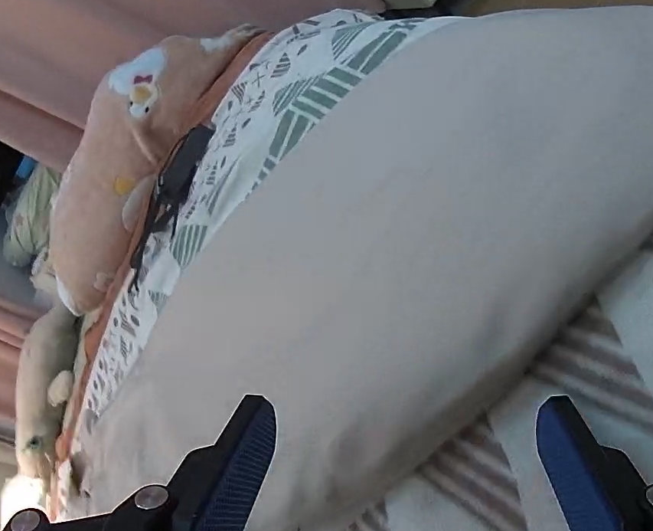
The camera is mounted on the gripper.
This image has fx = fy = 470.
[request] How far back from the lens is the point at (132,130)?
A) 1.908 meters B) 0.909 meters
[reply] B
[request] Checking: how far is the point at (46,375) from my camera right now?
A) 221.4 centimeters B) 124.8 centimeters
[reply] B
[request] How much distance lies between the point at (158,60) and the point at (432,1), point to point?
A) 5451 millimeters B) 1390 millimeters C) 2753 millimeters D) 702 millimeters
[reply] D
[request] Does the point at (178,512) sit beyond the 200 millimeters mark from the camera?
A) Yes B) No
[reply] B
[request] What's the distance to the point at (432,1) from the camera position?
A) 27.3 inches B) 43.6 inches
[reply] B
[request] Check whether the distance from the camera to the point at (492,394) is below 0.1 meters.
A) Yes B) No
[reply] B
